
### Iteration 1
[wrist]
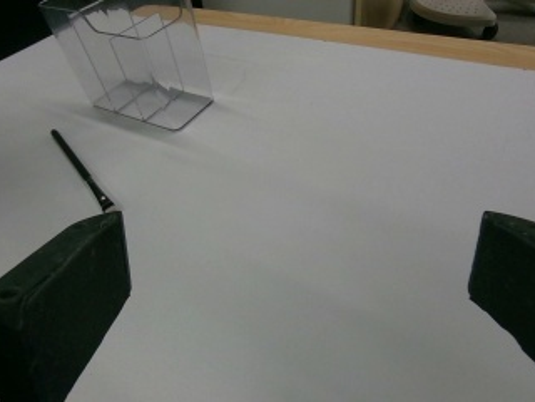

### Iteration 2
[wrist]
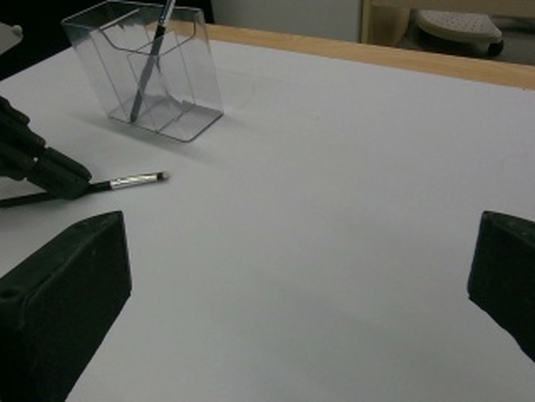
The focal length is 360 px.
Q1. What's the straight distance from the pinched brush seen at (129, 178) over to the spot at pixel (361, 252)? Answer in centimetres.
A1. 20.0 cm

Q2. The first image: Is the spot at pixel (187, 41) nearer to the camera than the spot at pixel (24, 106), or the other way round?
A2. the spot at pixel (187, 41)

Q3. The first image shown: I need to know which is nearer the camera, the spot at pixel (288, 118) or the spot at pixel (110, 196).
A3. the spot at pixel (110, 196)

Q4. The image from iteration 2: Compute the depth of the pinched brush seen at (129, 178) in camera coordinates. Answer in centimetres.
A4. 30.9 cm

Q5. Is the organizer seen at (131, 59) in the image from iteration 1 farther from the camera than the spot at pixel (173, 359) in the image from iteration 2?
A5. yes

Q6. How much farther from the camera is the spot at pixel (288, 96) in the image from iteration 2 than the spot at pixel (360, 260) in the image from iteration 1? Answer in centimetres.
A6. 16.9 cm

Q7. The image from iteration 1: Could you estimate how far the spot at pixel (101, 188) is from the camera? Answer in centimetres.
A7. 28.8 cm

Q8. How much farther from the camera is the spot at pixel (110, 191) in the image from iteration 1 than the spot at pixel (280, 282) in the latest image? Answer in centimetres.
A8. 5.8 cm

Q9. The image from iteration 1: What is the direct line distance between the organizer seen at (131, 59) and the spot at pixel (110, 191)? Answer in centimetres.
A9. 10.6 cm

